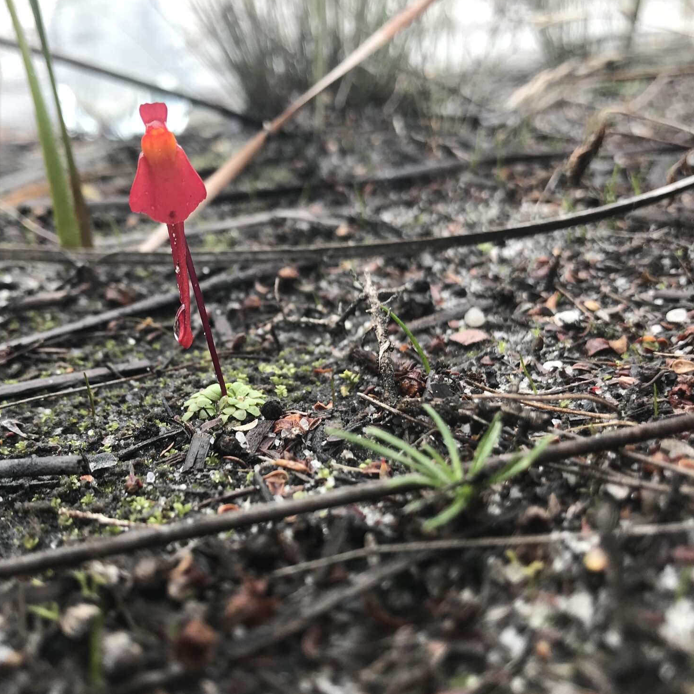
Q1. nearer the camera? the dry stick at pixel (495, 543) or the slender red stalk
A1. The dry stick

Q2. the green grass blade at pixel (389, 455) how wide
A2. Approximately 0.1 centimeters

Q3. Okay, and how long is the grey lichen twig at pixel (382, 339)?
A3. Approximately 1.6 centimeters

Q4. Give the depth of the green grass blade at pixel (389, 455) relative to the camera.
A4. Approximately 7.4 centimeters

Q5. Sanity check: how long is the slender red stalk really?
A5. Approximately 1.8 centimeters

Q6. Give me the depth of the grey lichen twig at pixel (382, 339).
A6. Approximately 9.4 centimeters

